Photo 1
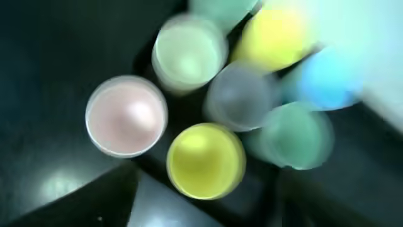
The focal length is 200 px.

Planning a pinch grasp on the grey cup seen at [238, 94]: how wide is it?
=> About 7.9 cm.
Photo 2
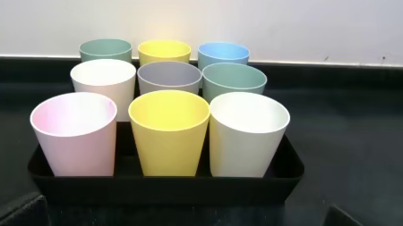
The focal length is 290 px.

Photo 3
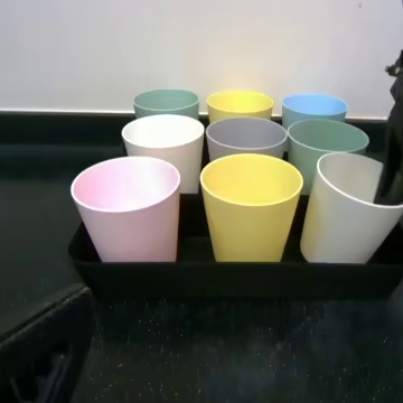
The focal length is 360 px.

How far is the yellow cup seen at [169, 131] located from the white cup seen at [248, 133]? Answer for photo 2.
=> About 6.8 cm.
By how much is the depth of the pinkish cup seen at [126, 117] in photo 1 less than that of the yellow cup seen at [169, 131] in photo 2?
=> 3.4 cm.
